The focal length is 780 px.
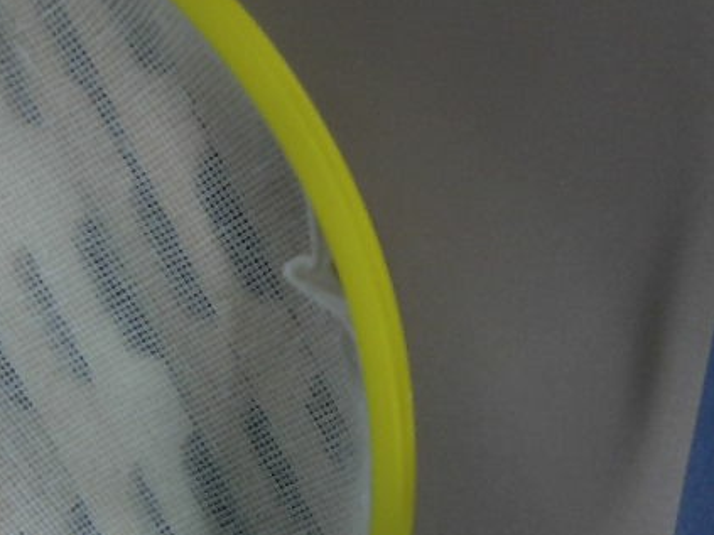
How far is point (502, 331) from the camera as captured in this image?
0.591 feet

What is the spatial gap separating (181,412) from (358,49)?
88 millimetres

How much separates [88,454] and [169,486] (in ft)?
0.06

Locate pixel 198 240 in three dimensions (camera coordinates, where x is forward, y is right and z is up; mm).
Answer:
(156, -32, 5)

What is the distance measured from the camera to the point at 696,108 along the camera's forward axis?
178 millimetres

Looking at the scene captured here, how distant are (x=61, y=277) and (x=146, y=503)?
5.0cm

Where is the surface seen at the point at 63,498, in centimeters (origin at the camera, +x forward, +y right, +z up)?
(15.8, -6.1, -4.8)

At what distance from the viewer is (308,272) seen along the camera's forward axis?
0.493ft

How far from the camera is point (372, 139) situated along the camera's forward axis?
0.580 ft

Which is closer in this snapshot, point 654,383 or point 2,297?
point 2,297

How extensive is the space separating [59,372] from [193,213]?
0.140 feet

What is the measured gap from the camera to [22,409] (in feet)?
0.51

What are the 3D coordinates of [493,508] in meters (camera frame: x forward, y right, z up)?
(0.182, 0.032, -0.057)

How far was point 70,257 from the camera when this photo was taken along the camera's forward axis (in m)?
0.15

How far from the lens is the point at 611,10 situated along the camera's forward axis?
0.580 feet

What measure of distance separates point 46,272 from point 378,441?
0.256 feet

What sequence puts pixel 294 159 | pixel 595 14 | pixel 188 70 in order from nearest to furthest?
pixel 294 159
pixel 188 70
pixel 595 14

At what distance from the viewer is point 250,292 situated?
15.6 cm

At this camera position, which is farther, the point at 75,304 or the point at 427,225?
the point at 427,225

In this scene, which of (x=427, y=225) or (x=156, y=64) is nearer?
(x=156, y=64)

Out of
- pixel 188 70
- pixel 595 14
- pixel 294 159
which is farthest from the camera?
pixel 595 14

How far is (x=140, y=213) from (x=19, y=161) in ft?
0.09

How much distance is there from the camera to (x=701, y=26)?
17.7cm
